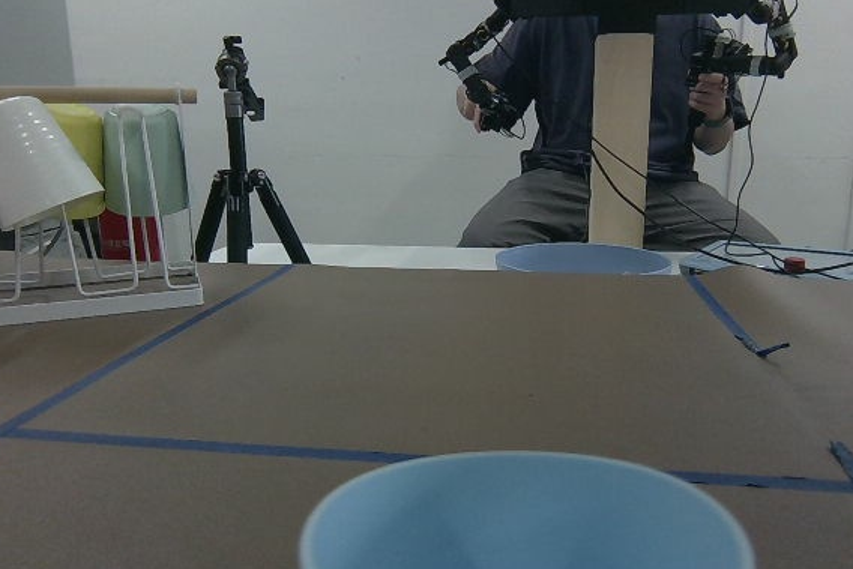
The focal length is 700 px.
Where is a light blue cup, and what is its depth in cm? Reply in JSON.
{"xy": [508, 542], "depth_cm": 18.2}
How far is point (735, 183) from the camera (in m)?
2.48
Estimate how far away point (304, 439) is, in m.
0.34
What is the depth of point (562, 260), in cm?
86.7
